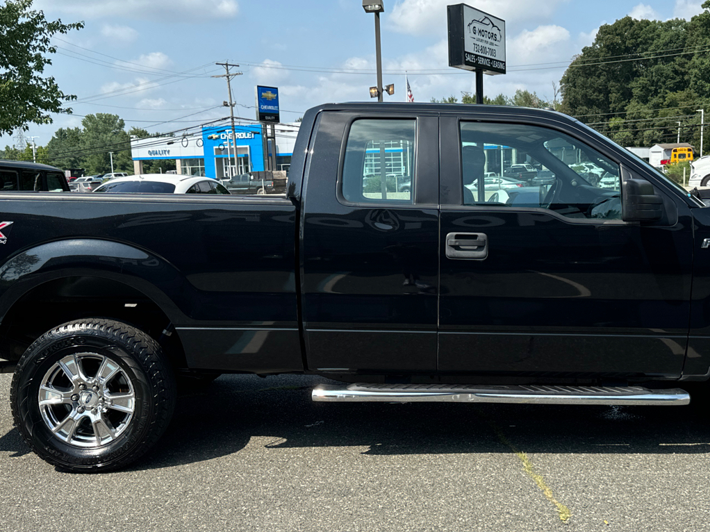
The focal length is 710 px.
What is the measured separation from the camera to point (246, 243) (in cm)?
382

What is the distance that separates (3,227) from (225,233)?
1.17m

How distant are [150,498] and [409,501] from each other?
1.28 metres

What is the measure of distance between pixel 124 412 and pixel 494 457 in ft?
6.75

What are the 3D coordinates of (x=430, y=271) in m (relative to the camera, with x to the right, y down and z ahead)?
(0.40, 0.03, 3.75)

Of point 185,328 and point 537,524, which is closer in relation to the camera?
point 537,524

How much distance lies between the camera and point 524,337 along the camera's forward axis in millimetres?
3776

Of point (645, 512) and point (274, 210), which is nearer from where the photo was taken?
point (645, 512)

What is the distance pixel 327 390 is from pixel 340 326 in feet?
1.13

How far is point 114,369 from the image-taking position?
396 cm

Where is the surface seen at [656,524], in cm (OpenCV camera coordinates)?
(134, 115, 312)

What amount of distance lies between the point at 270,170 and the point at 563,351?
24657 mm

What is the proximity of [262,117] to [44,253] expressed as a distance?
25.4m

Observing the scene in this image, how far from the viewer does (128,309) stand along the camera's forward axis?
4279 mm

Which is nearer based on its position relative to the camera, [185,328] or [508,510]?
[508,510]

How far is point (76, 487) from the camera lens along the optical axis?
3.80 metres

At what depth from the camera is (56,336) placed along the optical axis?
3936 millimetres

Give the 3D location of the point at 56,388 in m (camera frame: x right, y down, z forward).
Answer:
(-1.61, 0.66, 4.00)

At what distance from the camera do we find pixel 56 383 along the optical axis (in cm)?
403

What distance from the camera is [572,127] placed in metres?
3.88

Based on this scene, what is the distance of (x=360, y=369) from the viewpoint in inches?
155
